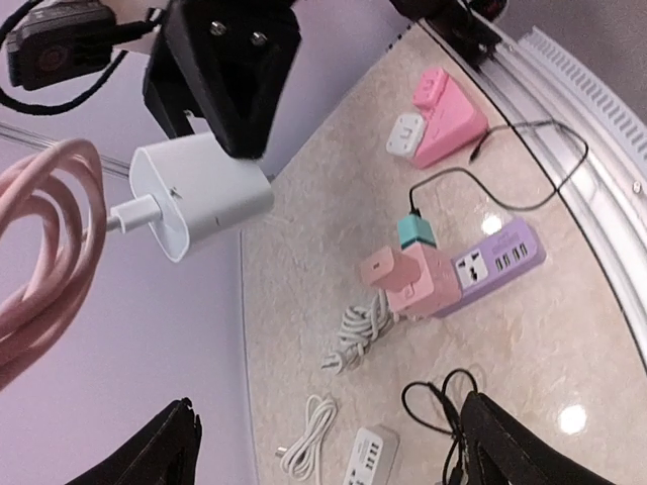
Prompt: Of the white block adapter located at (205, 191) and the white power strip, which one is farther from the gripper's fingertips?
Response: the white power strip

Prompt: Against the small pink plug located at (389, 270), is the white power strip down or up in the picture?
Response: down

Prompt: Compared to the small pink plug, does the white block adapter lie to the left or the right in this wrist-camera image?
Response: left

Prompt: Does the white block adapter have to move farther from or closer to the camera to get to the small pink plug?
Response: farther

